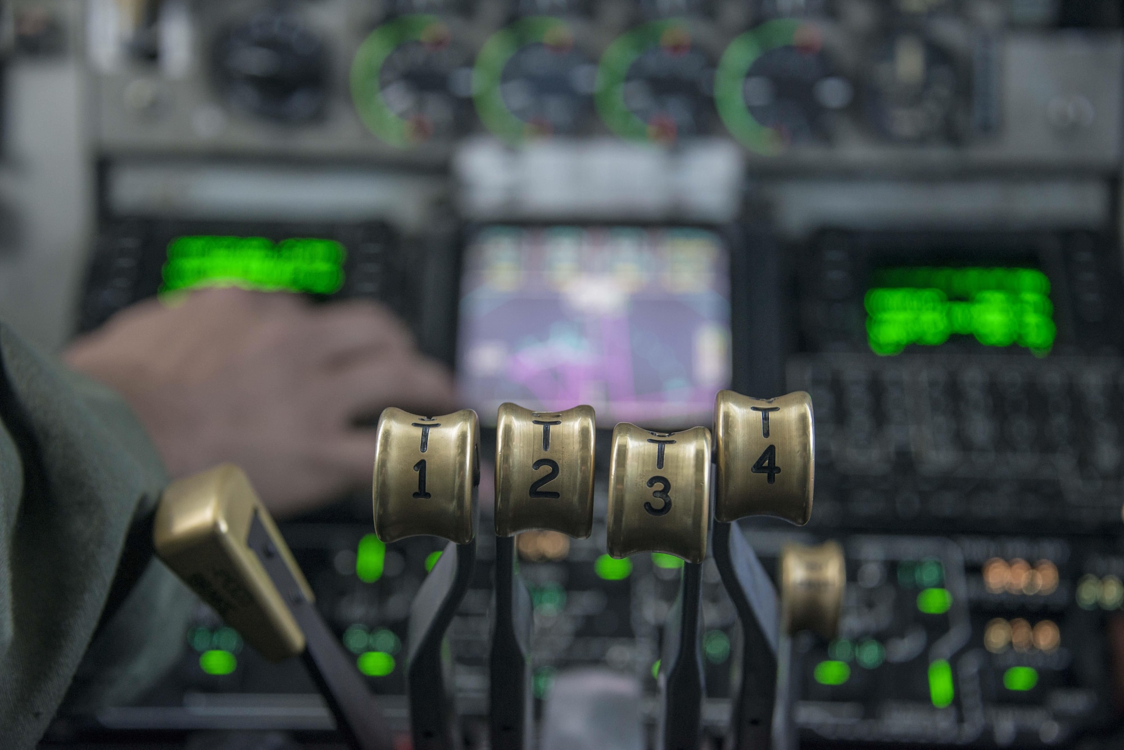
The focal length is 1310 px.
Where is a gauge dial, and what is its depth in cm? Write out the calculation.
Pixel: (779, 86)
Edges: (754, 150), (802, 22)
Apparent span = √((802 − 754)² + (150 − 22)²) = 137 px
Actual span ≈ 6.3 cm
Distance from the camera = focal length × actual span ÷ apparent span = 1310 × 6.3 ÷ 137 = 60.2 cm
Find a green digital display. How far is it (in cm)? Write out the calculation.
Pixel: (959, 307)
Edges: (864, 304), (1051, 309)
Apparent span = √((1051 − 864)² + (309 − 304)²) = 187 px
Actual span ≈ 7.8 cm
Distance from the camera = focal length × actual span ÷ apparent span = 1310 × 7.8 ÷ 187 = 54.6 cm
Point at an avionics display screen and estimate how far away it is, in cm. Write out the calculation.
Pixel: (597, 322)
Edges: (459, 316), (727, 327)
Apparent span = √((727 − 459)² + (327 − 316)²) = 268 px
Actual span ≈ 10.9 cm
Distance from the camera = focal length × actual span ÷ apparent span = 1310 × 10.9 ÷ 268 = 53.3 cm
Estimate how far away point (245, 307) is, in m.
0.527
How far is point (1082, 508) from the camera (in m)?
0.493
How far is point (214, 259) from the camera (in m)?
0.565
